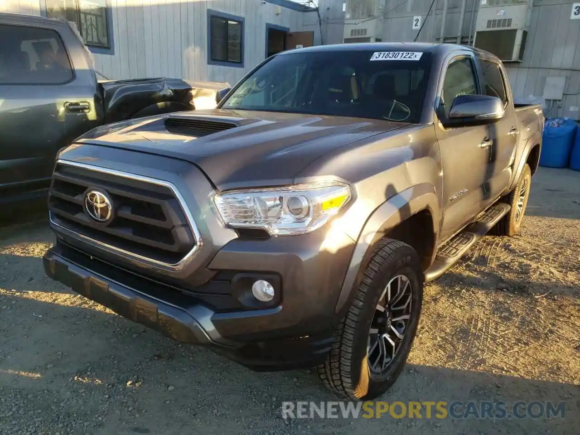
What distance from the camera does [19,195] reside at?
4336 mm

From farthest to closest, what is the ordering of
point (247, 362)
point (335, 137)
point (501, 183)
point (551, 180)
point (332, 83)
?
point (551, 180) > point (501, 183) > point (332, 83) > point (335, 137) > point (247, 362)

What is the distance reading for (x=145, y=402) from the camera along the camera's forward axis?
7.79 ft

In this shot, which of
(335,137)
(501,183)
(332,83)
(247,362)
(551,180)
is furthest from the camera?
(551,180)

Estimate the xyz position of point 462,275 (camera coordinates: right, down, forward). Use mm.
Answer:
(1519, 508, 4094)

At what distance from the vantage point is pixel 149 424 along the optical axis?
2221 millimetres

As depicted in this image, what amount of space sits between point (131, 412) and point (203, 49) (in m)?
10.1

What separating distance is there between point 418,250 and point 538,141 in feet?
10.8

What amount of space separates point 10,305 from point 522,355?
3.42m

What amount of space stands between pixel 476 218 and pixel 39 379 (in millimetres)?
3454

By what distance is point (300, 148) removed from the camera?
2121mm

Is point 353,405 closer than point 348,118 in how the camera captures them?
Yes

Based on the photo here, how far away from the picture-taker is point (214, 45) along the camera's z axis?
1143cm

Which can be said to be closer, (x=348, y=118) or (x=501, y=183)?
(x=348, y=118)

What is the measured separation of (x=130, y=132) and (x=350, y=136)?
3.79 ft

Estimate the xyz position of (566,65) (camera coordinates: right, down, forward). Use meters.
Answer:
(6.40, -3.51, 10.79)

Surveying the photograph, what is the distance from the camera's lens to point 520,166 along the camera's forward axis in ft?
15.2

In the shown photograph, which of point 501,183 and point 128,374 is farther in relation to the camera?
point 501,183

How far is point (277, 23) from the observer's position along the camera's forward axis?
1342cm

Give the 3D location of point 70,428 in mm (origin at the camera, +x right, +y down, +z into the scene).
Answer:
(-1024, 982, 2168)

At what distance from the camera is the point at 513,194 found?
4879mm

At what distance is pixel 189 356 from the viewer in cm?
278

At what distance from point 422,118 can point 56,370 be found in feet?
8.36
